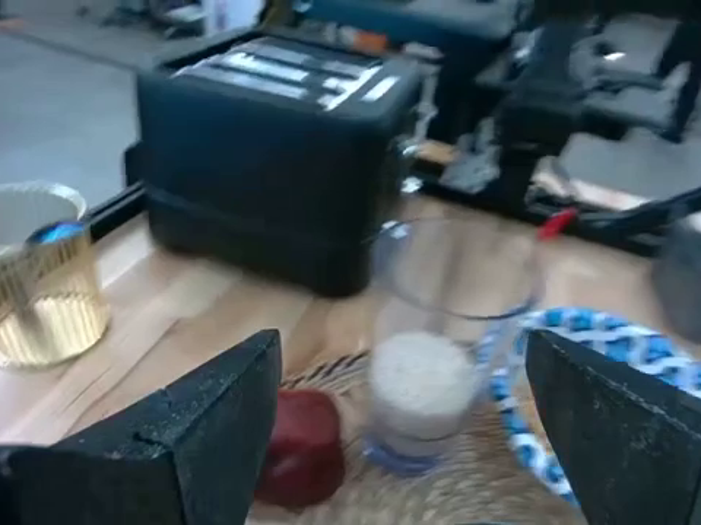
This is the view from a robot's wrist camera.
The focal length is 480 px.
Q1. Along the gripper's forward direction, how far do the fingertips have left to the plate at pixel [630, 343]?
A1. 0.245 m

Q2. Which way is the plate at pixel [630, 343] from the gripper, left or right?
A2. Right

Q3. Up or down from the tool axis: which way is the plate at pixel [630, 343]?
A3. Down

